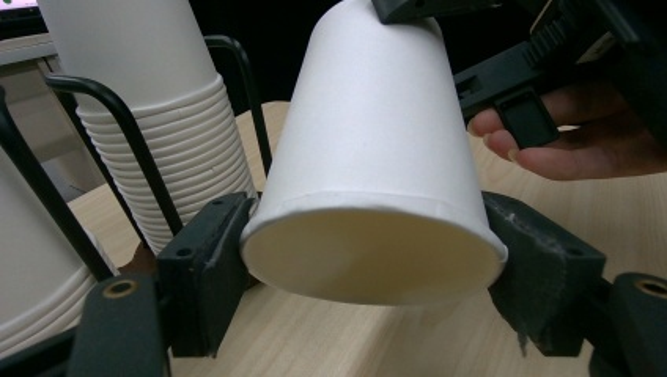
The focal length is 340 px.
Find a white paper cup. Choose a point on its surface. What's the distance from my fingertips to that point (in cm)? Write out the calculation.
Where the fingertips would meet: pixel (362, 211), depth ≈ 11.4 cm
White paper cup: pixel (367, 233), depth ≈ 6.4 cm
Forward = object depth − fingertip depth = 6.4 − 11.4 = -5.0 cm
Right of the fingertips ≈ -0.3 cm
Down from the fingertips ≈ 0.1 cm
Straight-line distance = √(forward² + right² + down²) = √((-5.0)² + (-0.3)² + 0.1²) = 5.0 cm
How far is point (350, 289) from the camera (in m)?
0.088
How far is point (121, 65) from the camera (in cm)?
14.7
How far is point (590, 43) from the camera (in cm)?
13.7
